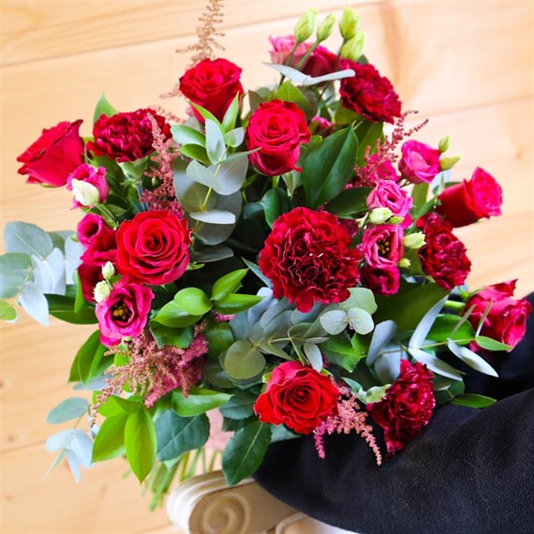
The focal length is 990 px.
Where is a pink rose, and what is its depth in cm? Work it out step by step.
Pixel: (500, 313)
Edge pixels: (481, 290), (522, 338)
Span in the image = sqrt((522 - 481)**2 + (338 - 290)**2) = 63 px
Real span ~ 5.0 cm
Distance from the camera = focal length * real span / span in the image = 990 * 5.0 / 63 = 78.6 cm
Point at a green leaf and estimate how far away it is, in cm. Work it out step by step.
Pixel: (329, 167)
Edge pixels: (308, 206), (351, 127)
Span in the image = sqrt((351 - 308)**2 + (206 - 127)**2) = 90 px
Real span ~ 7.0 cm
Distance from the camera = focal length * real span / span in the image = 990 * 7.0 / 90 = 77.0 cm
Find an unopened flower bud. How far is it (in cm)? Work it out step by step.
Pixel: (305, 25)
Edge pixels: (298, 42), (312, 9)
Span in the image = sqrt((312 - 298)**2 + (42 - 9)**2) = 36 px
Real span ~ 2.9 cm
Distance from the camera = focal length * real span / span in the image = 990 * 2.9 / 36 = 79.8 cm
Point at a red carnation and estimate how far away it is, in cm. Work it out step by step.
Pixel: (309, 259)
Edge pixels: (278, 217), (342, 301)
Span in the image = sqrt((342 - 278)**2 + (301 - 217)**2) = 106 px
Real span ~ 7.2 cm
Distance from the camera = focal length * real span / span in the image = 990 * 7.2 / 106 = 67.2 cm
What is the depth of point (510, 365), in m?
0.857
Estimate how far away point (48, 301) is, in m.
0.783
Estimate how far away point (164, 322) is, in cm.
72.3
